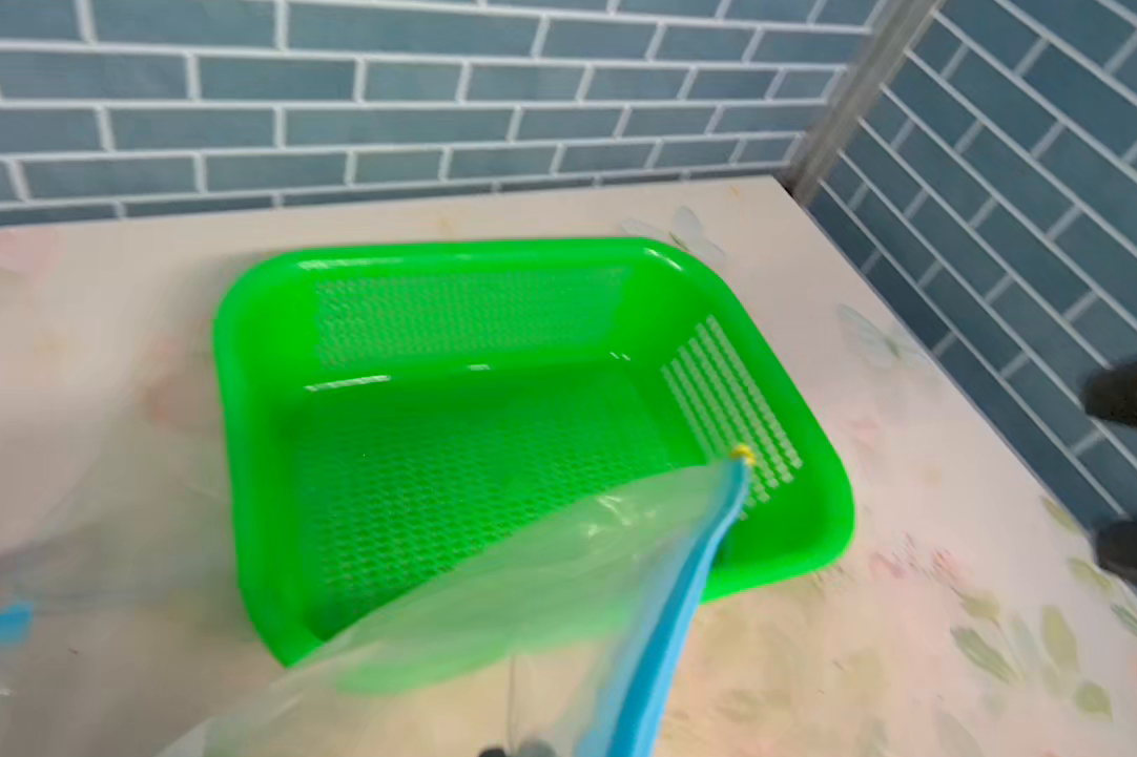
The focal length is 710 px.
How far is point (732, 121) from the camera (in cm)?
77.8
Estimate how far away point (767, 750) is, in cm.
44.6
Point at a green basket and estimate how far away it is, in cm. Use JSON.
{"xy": [450, 386], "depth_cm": 53.9}
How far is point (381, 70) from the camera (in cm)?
56.8
